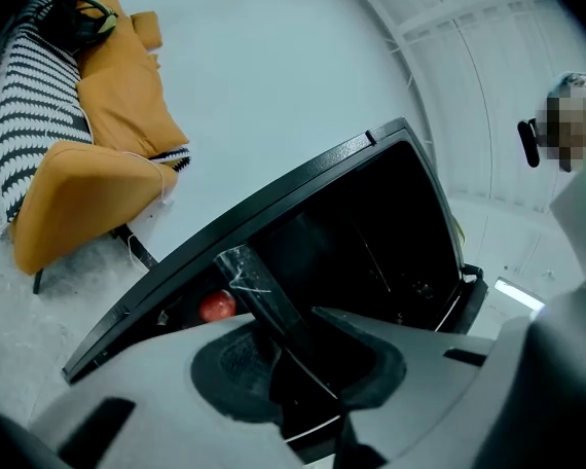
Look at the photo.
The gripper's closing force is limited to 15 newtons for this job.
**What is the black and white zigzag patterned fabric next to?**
It is next to the mustard-yellow cushions and seat.

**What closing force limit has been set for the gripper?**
The closing force limit is 15 newtons.

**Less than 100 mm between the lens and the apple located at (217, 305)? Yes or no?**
no

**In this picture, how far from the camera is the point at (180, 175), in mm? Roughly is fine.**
The range from the camera to the point at (180, 175) is 641 mm.

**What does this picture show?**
It shows a close view from a gripper over a black container holding a round red item, with yellow furniture in the background.

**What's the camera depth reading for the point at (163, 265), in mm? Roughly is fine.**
Measured from the camera, the point at (163, 265) is 127 mm away.

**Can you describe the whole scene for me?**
A wide, tilted view shows a gripper with dark pads reaching over a black open container with a round red object inside. To the upper left are mustard-yellow cushions and seating with black and white patterned fabric on a pale floor. On the right are a white ceiling or wall, a bright light and a person whose face is blurred out.

